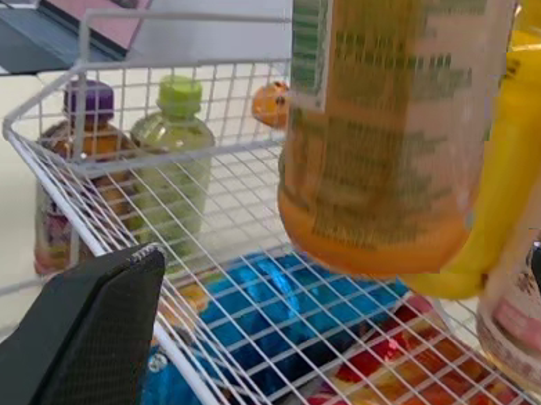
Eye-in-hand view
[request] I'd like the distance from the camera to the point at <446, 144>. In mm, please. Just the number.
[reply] 143
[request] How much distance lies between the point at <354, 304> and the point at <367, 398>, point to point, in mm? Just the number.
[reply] 58
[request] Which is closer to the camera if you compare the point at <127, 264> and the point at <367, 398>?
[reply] point at <127, 264>
